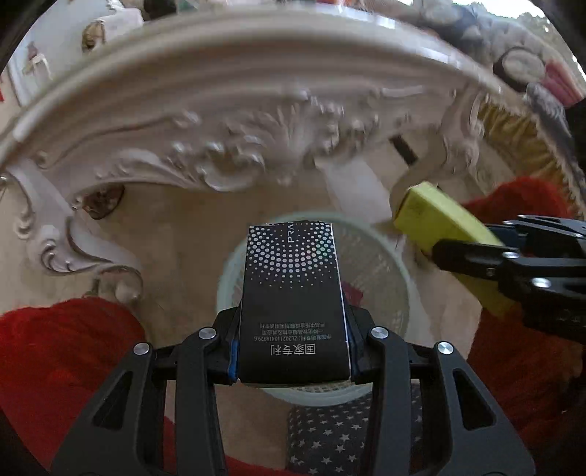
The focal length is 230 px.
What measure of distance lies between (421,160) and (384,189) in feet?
0.877

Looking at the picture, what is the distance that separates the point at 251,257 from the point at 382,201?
64.0cm

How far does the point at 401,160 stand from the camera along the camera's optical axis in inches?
30.28

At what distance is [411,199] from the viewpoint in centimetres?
11.5

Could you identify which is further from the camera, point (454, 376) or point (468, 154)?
point (468, 154)

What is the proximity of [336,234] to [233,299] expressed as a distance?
0.575ft

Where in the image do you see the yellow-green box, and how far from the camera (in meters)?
[439, 230], 0.107 meters

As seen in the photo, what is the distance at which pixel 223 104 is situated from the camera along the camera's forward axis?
16.6 cm

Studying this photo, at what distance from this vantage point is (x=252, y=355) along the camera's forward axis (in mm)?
73

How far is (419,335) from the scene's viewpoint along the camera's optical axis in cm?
47.1

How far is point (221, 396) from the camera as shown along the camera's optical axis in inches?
14.84

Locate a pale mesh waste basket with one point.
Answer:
(381, 263)

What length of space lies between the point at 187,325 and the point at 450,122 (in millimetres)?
668

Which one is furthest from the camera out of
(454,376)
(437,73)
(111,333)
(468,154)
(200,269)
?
(200,269)

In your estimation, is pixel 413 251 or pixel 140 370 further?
pixel 413 251

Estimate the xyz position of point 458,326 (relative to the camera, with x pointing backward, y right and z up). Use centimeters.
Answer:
(-48.7, 48.4, -26.0)

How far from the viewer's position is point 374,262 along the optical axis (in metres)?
0.322

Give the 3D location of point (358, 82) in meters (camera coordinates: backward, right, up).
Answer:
(-0.182, 0.066, 0.157)

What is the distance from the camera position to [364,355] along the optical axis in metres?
0.069
